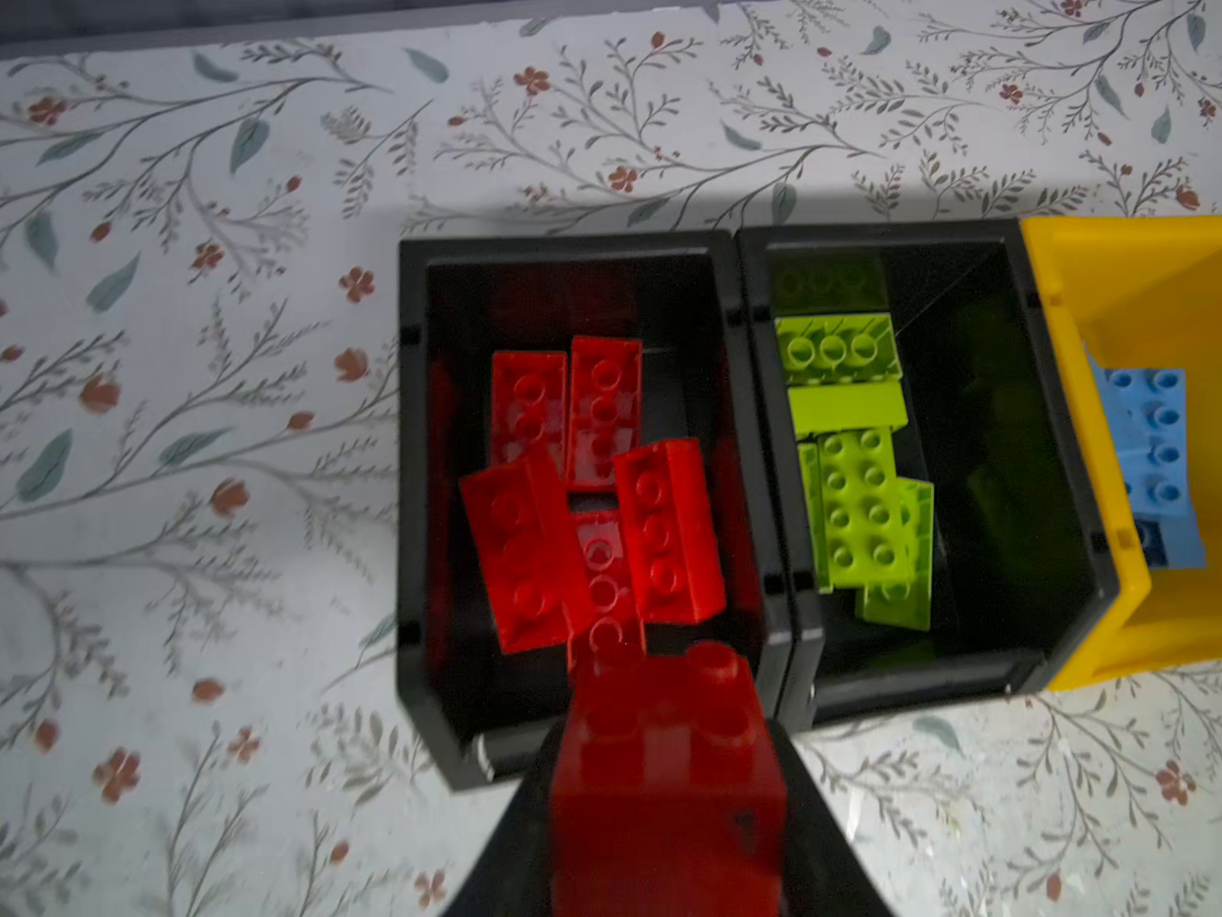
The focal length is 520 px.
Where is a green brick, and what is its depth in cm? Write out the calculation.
Pixel: (832, 348)
Opposite edges: (837, 315), (840, 383)
Size in pixels = √((840 - 837)² + (383 - 315)²) = 68 px
Actual size ≈ 3.0 cm
Depth = focal length · actual size / size in pixels = 520 · 3.0 / 68 = 22.9 cm
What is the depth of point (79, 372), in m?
0.230
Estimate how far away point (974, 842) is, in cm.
23.0
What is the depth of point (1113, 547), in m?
0.181
